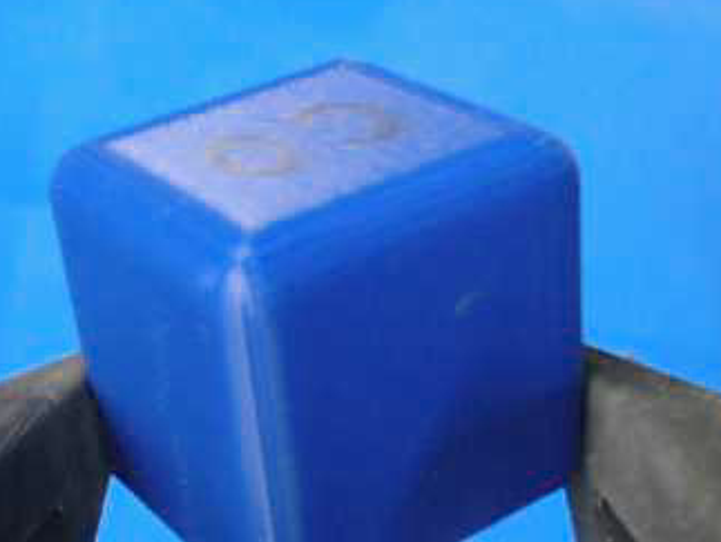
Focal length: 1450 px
### Check which of the point at x=12, y=141 and the point at x=371, y=239 is farther from the camera.
point at x=12, y=141

### How far does the camera sit from the point at x=668, y=119 in millimeters? Number only.
623

### Is the distance from the camera to the point at x=177, y=320 greater than the distance to the point at x=41, y=262? Yes or no?
no

### What distance is there between the point at x=177, y=320 and the point at x=402, y=271 in millimeters? Number only.
17

